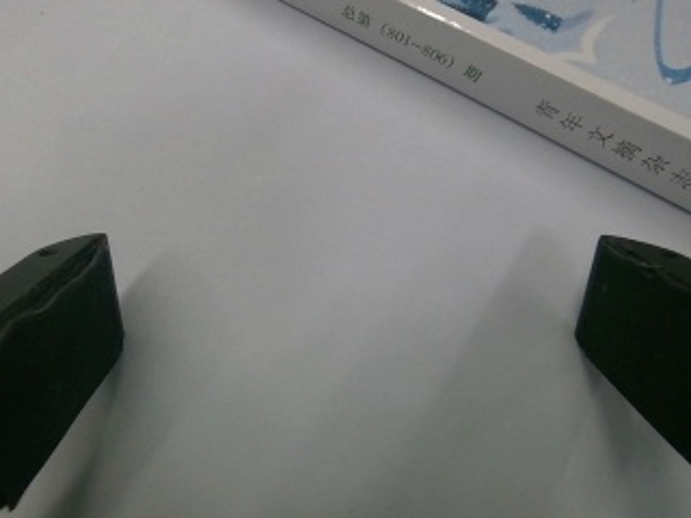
**Can you tell how far point 679,212 is from the camera?**
4.2 inches

**distance camera point 333,380**
3.6 inches

**Distance of point 538,145 from the lens?**
4.6 inches

**In three-dimensional space, how far apart are point 655,119 and point 538,145?**
1.0 inches

**From this vantage point, how far off is point 584,335?**
3.5 inches

